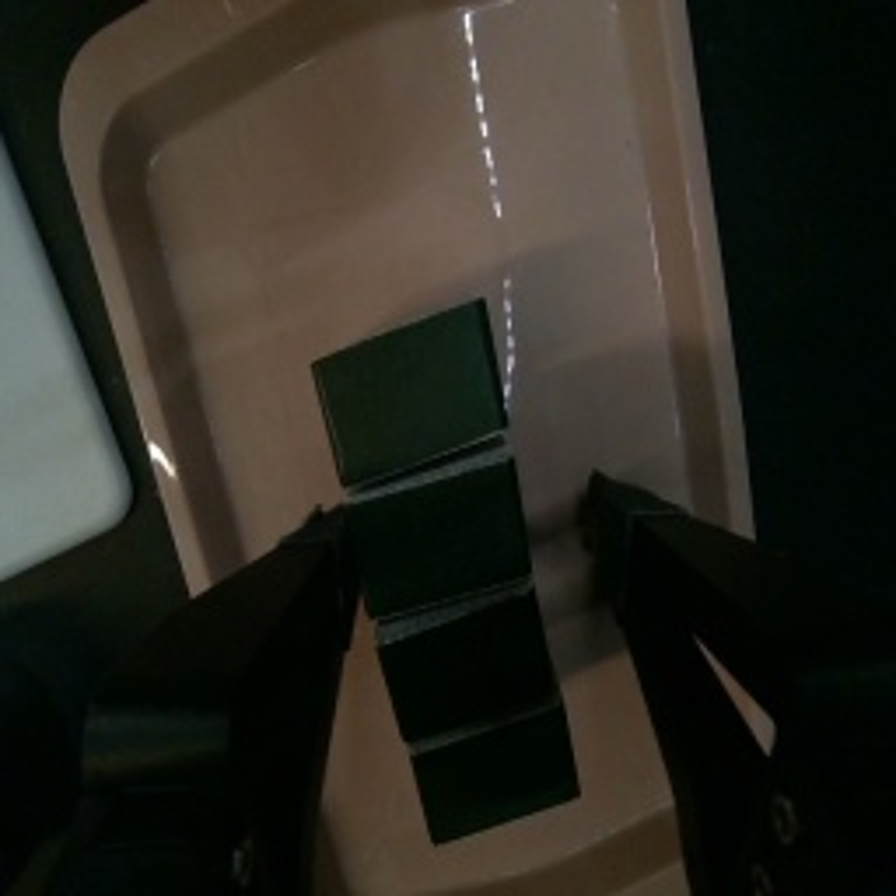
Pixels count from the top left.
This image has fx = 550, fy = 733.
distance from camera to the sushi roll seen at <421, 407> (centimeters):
12.2
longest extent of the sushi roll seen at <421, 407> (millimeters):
39
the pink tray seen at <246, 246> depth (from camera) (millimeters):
144
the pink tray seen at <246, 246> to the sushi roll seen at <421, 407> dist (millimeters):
62
